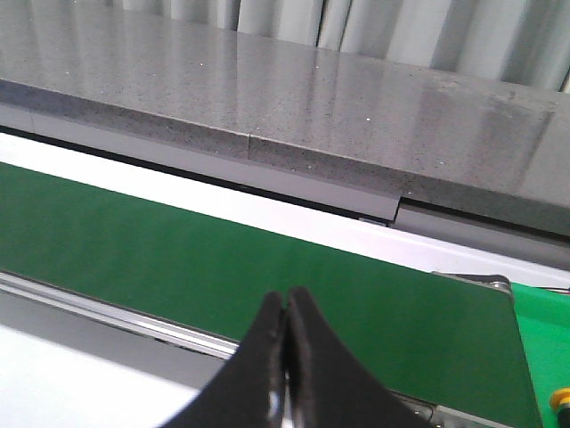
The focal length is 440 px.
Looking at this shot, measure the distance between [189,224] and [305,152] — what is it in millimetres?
214

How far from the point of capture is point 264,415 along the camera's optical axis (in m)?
0.063

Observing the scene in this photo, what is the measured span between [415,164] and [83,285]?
0.435 meters

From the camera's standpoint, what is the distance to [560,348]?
18.53 inches

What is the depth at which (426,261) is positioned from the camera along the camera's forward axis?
0.572 metres

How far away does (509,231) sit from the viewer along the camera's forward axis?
0.596 metres

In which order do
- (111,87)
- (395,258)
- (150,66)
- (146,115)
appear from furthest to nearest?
(150,66) → (111,87) → (146,115) → (395,258)

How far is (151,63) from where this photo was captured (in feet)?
2.773

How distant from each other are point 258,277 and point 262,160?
258 millimetres

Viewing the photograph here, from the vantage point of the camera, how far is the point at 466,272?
56.2 centimetres

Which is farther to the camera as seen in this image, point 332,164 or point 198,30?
point 198,30

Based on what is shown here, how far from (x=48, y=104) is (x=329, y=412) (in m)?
0.734

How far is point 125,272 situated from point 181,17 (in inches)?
41.80

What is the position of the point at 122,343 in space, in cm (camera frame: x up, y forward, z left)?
(-13.1, 41.4, 15.0)

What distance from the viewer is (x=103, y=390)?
37.2 cm

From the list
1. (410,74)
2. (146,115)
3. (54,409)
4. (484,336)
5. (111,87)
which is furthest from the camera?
(410,74)

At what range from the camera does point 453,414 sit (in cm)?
31.1

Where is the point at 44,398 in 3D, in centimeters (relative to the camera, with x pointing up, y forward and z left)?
(-15.8, 35.9, 19.3)

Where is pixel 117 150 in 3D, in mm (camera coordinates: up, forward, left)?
(84, 696, 261)

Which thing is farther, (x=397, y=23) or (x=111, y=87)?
(x=397, y=23)

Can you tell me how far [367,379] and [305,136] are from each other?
57.8cm

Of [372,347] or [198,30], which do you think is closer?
[372,347]

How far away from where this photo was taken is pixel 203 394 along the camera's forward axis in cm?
7.0
